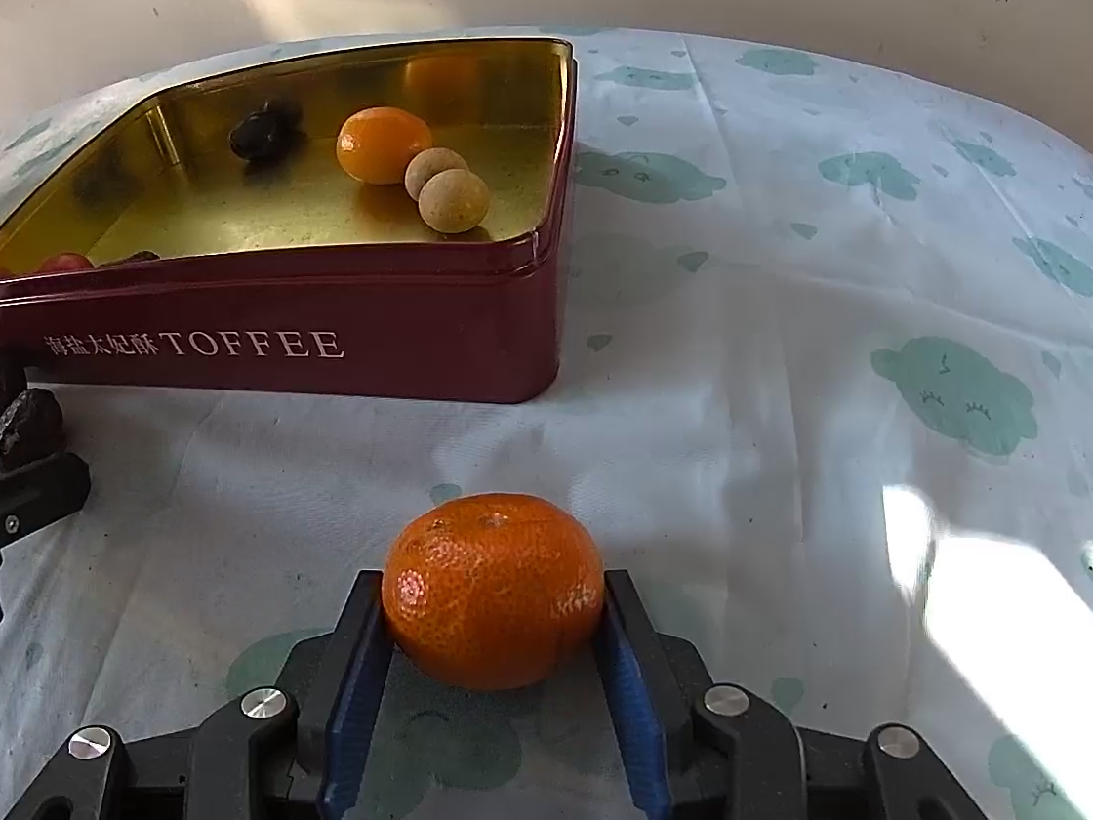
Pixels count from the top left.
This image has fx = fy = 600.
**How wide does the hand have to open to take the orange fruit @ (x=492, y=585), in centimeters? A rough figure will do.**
4 centimeters wide.

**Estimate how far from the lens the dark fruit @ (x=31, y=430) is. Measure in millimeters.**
151 millimeters or so.

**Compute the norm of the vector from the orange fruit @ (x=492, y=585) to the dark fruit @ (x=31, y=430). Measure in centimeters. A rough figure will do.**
Straight line: 16 centimeters.

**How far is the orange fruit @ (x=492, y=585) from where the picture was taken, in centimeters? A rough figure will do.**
Looks like 10 centimeters.

